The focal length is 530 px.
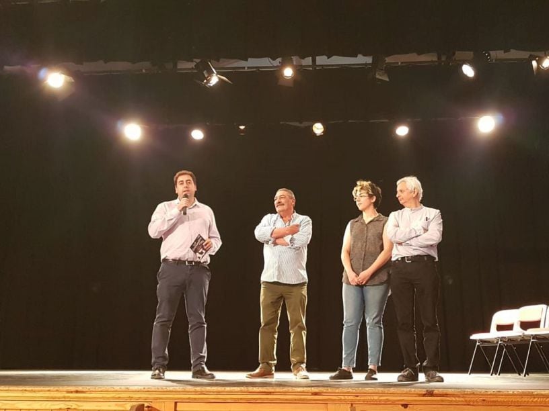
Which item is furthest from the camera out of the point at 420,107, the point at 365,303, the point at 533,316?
the point at 420,107

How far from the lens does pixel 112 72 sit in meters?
6.57

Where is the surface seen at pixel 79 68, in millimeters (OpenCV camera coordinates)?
(-2413, -1702, 6680)

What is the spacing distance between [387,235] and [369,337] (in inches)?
29.6

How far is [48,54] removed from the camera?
17.9 feet

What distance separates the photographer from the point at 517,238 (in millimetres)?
6998

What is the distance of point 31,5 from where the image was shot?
215 inches

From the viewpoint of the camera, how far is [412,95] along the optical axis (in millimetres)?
6398

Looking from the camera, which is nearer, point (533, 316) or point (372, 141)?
point (533, 316)

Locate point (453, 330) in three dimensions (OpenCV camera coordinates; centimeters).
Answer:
(241, 168, 702)

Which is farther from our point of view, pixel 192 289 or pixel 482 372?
pixel 482 372

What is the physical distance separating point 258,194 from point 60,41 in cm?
328

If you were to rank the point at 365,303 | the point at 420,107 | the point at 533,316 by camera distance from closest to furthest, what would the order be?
the point at 365,303 < the point at 533,316 < the point at 420,107

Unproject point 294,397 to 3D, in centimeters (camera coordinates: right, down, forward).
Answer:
(10, 95, 263)

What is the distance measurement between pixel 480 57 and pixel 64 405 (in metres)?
5.05

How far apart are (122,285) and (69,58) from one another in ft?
10.8

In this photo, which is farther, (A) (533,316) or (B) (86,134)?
(B) (86,134)

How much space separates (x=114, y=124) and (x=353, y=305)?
4.90m

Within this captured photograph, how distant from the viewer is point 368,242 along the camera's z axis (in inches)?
156

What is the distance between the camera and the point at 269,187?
25.2 feet

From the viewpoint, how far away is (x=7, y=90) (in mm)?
6873

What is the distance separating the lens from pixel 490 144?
23.6ft

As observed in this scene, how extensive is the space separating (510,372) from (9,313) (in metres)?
6.31
